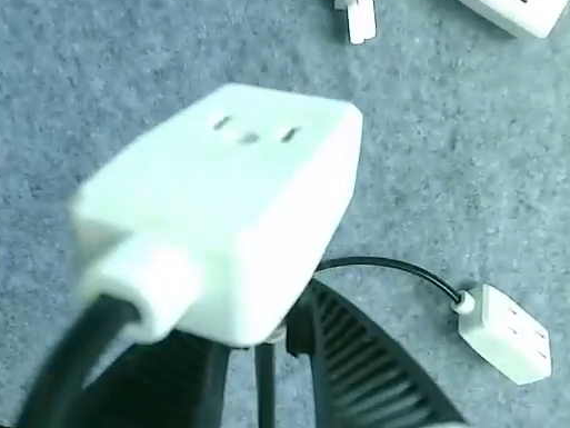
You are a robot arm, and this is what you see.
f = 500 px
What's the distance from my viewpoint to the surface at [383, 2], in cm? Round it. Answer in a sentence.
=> The depth of the surface at [383, 2] is 22 cm.
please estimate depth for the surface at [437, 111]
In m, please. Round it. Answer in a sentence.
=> In this image, the depth of the surface at [437, 111] is roughly 0.23 m.
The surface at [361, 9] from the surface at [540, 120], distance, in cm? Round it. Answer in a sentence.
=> The real-world distance between the surface at [361, 9] and the surface at [540, 120] is approximately 11 cm.
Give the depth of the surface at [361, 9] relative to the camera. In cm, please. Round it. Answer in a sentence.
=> From the lens, the surface at [361, 9] is about 20 cm away.
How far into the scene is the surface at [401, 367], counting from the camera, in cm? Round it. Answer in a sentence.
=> The surface at [401, 367] lies at roughly 10 cm from the camera.
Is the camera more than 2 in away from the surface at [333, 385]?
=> yes
